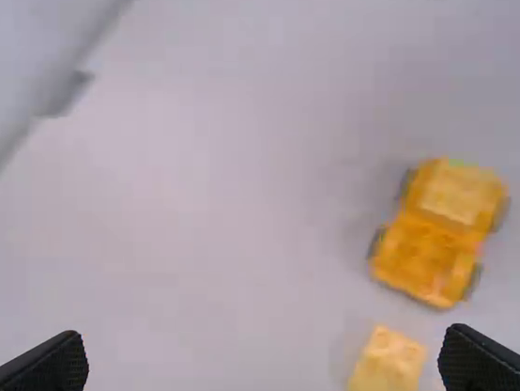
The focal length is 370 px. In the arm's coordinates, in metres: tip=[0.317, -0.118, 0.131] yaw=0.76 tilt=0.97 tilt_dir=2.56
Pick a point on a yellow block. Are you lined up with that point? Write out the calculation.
Yellow block: at (388, 372)
Going straight down, the gripper lands at: (342, 380)
Offset right in the picture ≈ 0.029 m
Offset up in the picture ≈ 0.003 m
Picture right, in the arm's axes = (cos(yaw), sin(yaw)) = (cos(0.76), sin(0.76)) = (0.725, 0.689)
Picture up, in the arm's axes = (-sin(yaw), cos(yaw)) = (-0.689, 0.725)
Move = offset right * picture right + offset up * picture up = 0.029 * (0.725, 0.689) + 0.003 * (-0.689, 0.725) = (0.019, 0.022) m
Target = tip + move = (0.317, -0.118) + (0.019, 0.022) = (0.336, -0.096) m
Distance to move = sqrt(0.019^2 + 0.022^2) = 0.029 m
Lined up (within 0.02 m)? 0.029 >= 0.02, so no
